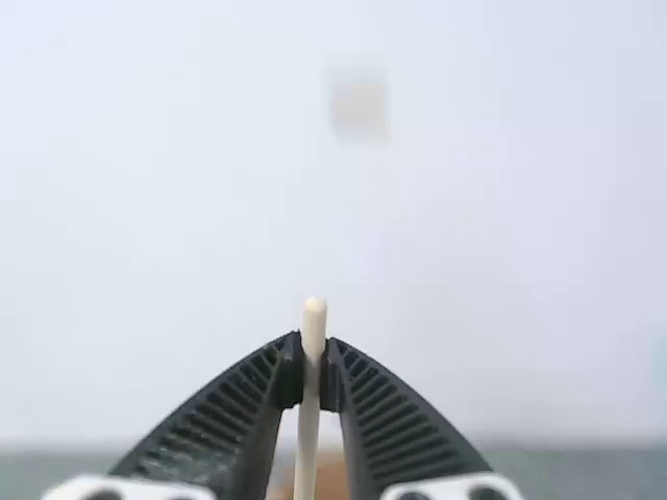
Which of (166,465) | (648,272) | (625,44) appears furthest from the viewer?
(648,272)

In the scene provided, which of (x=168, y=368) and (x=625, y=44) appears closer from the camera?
(x=625, y=44)

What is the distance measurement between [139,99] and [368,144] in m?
0.22

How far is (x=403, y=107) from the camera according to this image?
0.43m

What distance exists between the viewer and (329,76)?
42.9 cm

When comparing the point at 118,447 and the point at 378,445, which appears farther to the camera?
the point at 118,447

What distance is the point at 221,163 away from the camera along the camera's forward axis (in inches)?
18.28

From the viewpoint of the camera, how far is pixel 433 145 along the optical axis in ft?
1.46

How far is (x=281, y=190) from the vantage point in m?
0.47

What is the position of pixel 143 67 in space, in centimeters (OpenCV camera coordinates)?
(-18.6, -16.9, 43.7)

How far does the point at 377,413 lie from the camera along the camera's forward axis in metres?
0.09

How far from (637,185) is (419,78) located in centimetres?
23.1

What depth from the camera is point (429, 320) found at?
512mm

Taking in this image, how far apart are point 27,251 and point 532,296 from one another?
0.54 meters

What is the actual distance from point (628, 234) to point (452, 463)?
47.0 centimetres

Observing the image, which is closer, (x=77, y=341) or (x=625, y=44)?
(x=625, y=44)

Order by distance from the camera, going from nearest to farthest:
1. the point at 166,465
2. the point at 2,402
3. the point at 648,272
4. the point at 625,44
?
1. the point at 166,465
2. the point at 625,44
3. the point at 648,272
4. the point at 2,402

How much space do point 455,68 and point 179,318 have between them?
1.261ft

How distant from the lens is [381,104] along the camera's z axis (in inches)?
17.10

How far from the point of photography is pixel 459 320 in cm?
51.1

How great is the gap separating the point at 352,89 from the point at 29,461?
1.882ft

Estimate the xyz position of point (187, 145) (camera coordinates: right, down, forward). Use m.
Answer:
(-0.154, -0.102, 0.459)

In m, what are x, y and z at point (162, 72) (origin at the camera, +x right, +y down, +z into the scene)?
(-0.169, -0.165, 0.438)
